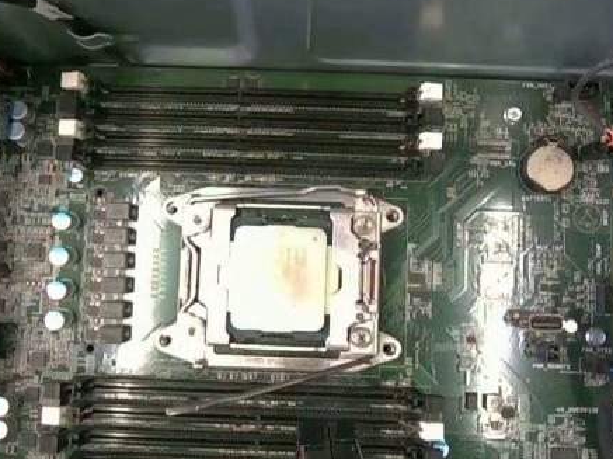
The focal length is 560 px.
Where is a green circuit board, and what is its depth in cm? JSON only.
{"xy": [490, 254], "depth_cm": 23.7}
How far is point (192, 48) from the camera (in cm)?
23.7
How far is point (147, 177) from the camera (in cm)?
23.9
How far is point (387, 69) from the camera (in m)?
0.240
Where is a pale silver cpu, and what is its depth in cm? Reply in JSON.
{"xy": [278, 261], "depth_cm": 22.8}
